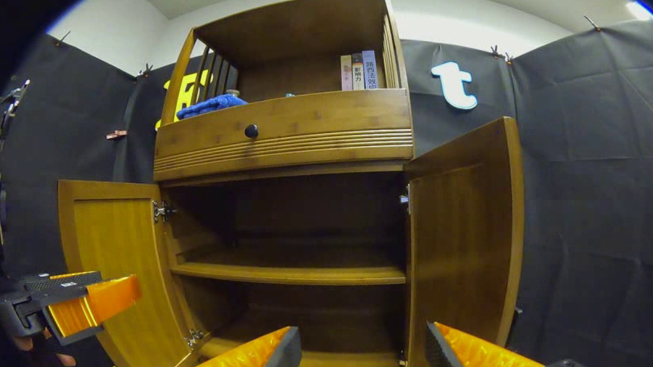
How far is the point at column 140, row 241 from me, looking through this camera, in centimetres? Roughly 44.0 centimetres.
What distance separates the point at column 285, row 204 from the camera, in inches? Roughly 34.6 inches.
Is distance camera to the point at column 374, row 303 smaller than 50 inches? Yes.
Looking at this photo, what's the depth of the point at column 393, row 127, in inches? Roughly 17.2 inches.
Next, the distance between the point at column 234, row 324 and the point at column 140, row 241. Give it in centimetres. Roughly 48.7 centimetres.
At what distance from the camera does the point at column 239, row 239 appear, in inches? Roughly 34.8 inches.
